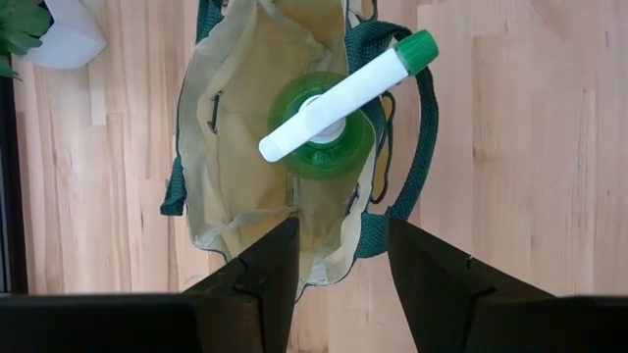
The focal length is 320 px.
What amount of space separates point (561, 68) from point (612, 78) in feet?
0.123

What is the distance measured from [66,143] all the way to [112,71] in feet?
0.386

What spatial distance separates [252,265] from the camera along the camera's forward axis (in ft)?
0.235

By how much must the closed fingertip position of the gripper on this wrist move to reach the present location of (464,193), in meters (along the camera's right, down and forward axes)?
(0.125, -0.007, 0.179)

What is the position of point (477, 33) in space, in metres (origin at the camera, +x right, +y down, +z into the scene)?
(0.142, -0.130, 0.278)

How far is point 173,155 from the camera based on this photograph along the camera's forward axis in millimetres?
366

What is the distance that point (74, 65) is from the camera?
1.237 ft

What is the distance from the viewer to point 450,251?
0.077 m

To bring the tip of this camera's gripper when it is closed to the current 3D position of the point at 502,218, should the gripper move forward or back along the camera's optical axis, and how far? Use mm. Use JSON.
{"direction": "forward", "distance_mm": 173}

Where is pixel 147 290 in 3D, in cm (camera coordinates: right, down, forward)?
(-20.7, 13.6, 38.7)

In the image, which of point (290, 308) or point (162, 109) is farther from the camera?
point (162, 109)

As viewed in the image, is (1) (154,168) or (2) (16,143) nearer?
(1) (154,168)

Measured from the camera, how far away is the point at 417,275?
80 mm

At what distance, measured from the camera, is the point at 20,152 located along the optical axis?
430 mm

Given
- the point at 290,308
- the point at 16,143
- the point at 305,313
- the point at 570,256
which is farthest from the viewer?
the point at 16,143

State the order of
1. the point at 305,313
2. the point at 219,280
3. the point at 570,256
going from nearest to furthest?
the point at 219,280
the point at 570,256
the point at 305,313

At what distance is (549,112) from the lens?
26.8cm

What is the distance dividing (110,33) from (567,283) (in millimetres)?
550

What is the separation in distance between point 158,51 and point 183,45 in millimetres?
35

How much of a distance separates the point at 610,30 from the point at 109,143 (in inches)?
20.38

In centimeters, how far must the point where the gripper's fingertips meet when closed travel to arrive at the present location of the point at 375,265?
22.0

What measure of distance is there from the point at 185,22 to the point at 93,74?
14.3 cm

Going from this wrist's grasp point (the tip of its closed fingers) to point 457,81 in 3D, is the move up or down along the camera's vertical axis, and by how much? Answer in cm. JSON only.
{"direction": "up", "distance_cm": 10.8}

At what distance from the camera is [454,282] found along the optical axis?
0.206 ft

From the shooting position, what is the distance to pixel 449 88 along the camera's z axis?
0.287m

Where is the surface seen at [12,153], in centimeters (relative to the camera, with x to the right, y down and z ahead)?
(-41.4, -3.7, 42.8)

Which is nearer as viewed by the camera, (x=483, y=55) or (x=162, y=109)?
(x=483, y=55)
